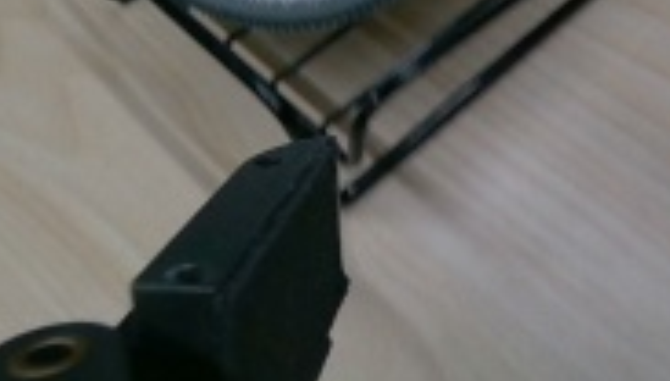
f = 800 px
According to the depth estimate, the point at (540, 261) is eighteen centimetres from the camera.
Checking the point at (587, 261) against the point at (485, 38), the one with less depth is the point at (587, 261).
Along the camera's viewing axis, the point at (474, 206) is nineteen centimetres out.
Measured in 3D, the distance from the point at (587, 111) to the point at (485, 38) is four centimetres.
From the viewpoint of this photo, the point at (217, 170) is twenty-two centimetres away.
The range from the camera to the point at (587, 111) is twenty centimetres.
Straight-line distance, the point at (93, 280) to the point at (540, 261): eleven centimetres.
